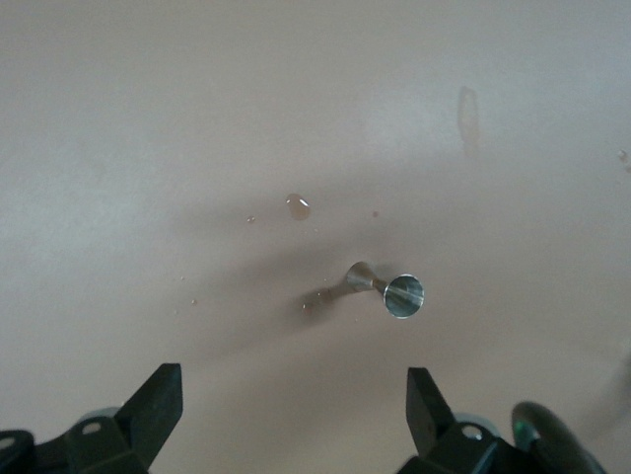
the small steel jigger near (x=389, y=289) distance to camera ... 42.5 centimeters
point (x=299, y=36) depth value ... 46.6 centimeters
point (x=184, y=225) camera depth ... 44.8 centimeters
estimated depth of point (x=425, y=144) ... 53.1 centimeters
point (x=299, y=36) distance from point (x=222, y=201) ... 22.4 centimeters
